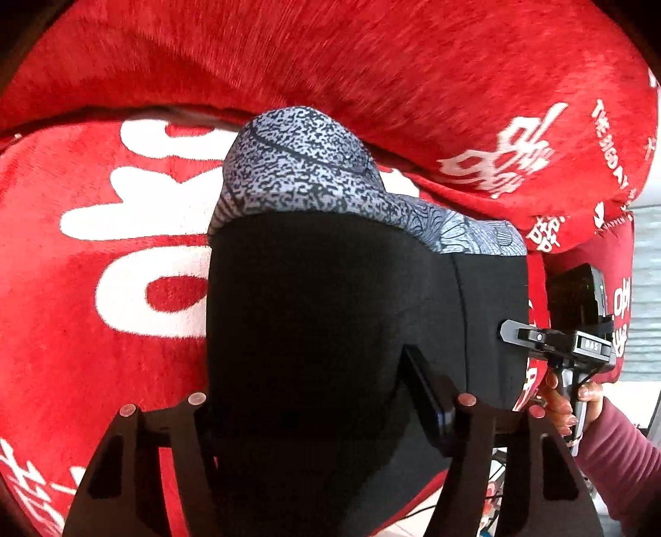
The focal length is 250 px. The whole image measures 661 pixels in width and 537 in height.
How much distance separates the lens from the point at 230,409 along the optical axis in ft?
0.263

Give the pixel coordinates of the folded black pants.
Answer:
(331, 314)

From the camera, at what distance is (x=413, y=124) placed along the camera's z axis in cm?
17.2

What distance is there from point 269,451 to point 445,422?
0.208 ft

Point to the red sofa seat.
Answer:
(103,331)

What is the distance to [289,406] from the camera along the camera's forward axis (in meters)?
0.081

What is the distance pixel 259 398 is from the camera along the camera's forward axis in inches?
3.15

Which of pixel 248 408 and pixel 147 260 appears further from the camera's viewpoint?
pixel 147 260

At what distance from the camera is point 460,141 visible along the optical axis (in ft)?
0.612

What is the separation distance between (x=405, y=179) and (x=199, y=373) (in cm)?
28.2

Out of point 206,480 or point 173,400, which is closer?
point 206,480

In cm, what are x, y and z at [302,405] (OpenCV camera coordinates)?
(-1.1, 4.4, 8.2)

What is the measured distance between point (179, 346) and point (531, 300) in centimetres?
65.9

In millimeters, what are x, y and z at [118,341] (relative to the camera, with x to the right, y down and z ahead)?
(-137, 39, 117)

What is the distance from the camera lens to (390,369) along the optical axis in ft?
0.328

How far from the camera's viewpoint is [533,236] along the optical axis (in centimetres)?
39.2

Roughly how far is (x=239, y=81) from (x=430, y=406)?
20.1 cm

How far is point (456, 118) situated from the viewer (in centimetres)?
15.8

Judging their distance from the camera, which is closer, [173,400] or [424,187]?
[173,400]

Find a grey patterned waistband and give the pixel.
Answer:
(306, 174)
